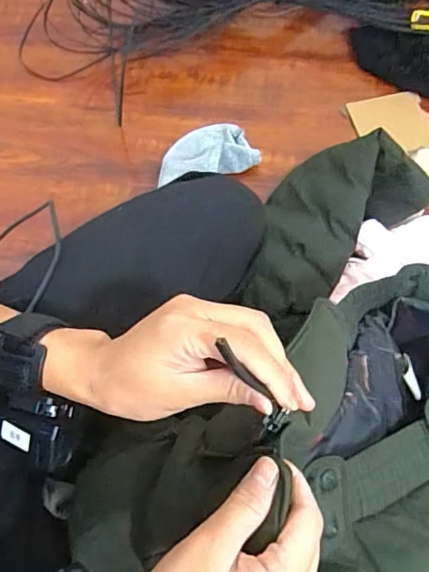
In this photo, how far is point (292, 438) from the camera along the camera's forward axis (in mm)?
307

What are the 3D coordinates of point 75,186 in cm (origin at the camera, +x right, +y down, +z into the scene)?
(-23.0, -17.0, 79.6)

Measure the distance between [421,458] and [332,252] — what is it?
0.31 metres

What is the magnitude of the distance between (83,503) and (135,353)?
0.767 feet

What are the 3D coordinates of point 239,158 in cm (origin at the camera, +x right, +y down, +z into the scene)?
(3.9, -21.1, 77.7)

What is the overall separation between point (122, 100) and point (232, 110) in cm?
20.1

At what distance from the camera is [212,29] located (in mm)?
893

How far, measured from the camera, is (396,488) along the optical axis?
1.356ft

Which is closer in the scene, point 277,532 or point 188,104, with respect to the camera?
point 277,532

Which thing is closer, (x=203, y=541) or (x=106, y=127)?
(x=203, y=541)

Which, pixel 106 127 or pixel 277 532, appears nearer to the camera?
pixel 277 532

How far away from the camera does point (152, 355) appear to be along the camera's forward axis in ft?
0.90

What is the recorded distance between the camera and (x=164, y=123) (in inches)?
33.32

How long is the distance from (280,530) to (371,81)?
83.3 cm

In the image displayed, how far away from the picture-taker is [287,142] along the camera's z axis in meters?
0.81

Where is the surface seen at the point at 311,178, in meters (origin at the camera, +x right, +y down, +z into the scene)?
(0.145, -0.168, 0.732)

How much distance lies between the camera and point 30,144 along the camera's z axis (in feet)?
2.70

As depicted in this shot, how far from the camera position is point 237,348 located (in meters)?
0.26

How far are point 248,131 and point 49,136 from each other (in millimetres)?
348

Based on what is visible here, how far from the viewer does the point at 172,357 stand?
27.2 cm

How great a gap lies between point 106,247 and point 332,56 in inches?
25.81
